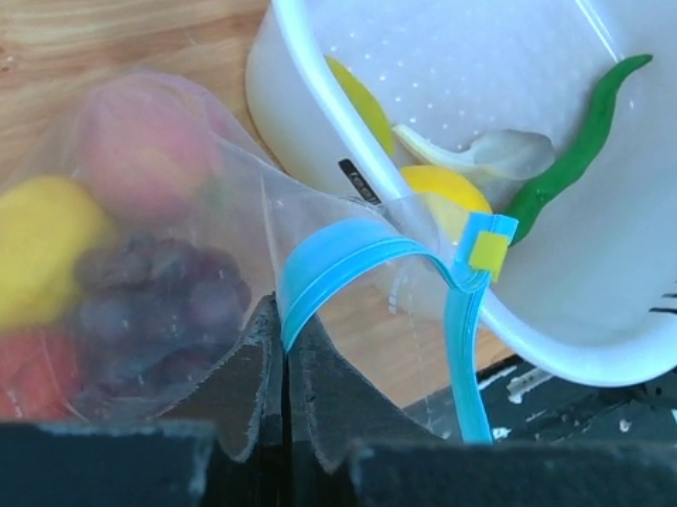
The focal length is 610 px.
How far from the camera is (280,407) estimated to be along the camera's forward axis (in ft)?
0.30

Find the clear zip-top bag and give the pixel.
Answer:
[106, 263]

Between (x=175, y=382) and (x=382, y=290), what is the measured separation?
165mm

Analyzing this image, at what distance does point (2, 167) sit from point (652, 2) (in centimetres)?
46.0

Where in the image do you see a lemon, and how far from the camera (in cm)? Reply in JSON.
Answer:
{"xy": [28, 249], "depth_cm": 28.1}

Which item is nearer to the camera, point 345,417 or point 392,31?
point 345,417

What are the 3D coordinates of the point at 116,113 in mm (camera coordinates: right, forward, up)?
(-120, 319, 75)

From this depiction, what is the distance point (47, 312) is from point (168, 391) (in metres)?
0.07

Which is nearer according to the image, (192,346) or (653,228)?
(192,346)

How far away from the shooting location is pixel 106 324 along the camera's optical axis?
0.28 metres

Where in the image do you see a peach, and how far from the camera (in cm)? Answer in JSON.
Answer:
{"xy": [142, 150], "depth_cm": 31.5}

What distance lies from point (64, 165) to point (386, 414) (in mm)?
283

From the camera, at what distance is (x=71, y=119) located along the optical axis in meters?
0.32

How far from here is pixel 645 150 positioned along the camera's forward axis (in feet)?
1.56

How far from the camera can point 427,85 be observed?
0.43 meters

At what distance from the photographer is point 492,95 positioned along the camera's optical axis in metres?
0.45

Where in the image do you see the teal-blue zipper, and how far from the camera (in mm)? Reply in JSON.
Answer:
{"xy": [346, 256], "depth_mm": 134}

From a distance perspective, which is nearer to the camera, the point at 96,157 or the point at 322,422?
the point at 322,422

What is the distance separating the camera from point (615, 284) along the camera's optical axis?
362 mm

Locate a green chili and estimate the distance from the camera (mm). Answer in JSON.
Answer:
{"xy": [580, 150], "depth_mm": 453}

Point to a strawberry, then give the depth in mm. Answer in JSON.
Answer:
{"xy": [21, 376], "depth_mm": 275}

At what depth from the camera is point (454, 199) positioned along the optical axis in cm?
36.1

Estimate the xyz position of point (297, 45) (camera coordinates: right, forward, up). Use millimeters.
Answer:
(-16, 233, 80)
